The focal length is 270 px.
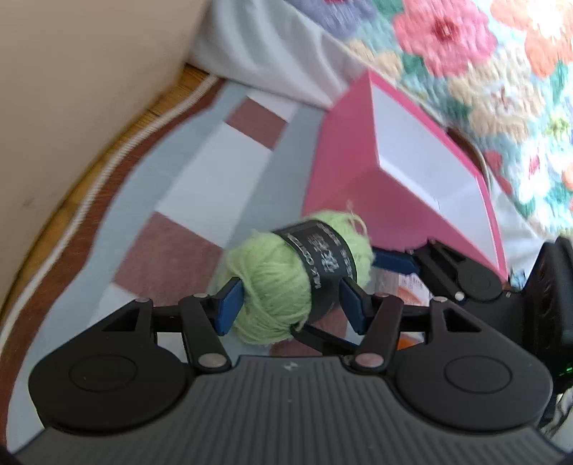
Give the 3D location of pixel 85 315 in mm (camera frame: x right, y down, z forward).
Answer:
(-134, 63, 130)

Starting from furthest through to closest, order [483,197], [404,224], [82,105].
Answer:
[483,197], [404,224], [82,105]

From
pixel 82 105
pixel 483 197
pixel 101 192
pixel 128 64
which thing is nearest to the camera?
pixel 82 105

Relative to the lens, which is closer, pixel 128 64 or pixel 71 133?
pixel 71 133

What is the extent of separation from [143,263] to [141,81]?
0.155 metres

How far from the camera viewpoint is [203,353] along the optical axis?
0.201 ft

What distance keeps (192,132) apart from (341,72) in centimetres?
23.6

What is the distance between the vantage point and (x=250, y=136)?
0.291 metres

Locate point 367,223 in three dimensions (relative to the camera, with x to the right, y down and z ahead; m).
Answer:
(0.071, 0.002, 0.233)

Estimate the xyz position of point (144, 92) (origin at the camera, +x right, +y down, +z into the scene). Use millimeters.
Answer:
(-135, -120, 203)

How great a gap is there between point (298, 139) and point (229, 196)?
143 mm

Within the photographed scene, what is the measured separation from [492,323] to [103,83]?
0.311m

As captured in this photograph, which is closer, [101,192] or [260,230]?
[101,192]

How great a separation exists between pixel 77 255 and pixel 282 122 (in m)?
0.282

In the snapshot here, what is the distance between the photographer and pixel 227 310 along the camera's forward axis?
110 millimetres

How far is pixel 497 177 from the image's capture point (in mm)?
377

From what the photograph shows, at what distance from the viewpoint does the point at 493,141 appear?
0.339 meters

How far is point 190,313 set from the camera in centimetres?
8.5

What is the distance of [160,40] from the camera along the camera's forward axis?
0.168m

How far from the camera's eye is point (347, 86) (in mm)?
361

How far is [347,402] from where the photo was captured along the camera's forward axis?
0.147 feet

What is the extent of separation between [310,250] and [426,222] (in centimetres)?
12.8

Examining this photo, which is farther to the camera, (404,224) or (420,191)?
(420,191)
